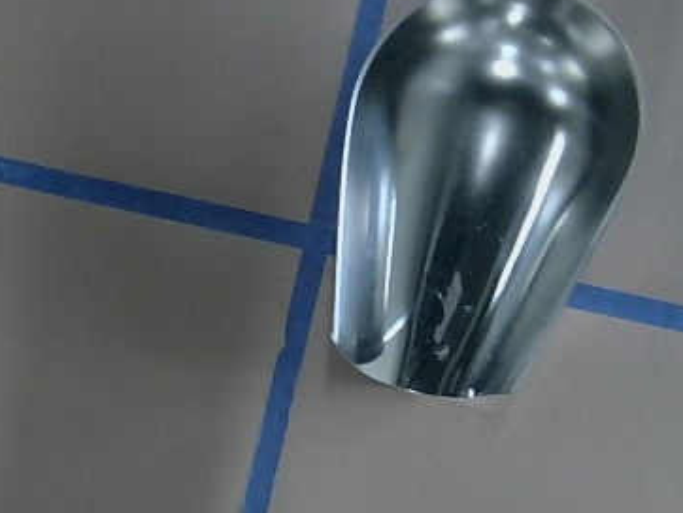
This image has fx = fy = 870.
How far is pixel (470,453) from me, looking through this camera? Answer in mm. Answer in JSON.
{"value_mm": 332}

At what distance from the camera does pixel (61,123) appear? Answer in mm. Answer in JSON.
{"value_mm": 342}

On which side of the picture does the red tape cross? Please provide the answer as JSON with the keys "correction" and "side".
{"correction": "The tape is blue, not red.", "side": "left of centre"}

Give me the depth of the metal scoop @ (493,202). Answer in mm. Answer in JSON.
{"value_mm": 304}

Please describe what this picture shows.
The picture shows a shiny metal scoop lying on a greyish-brown surface marked with crossing strips of blue tape.

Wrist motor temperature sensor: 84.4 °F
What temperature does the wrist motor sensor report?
84.4 °F

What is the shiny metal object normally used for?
Scooping ice or dry goods.

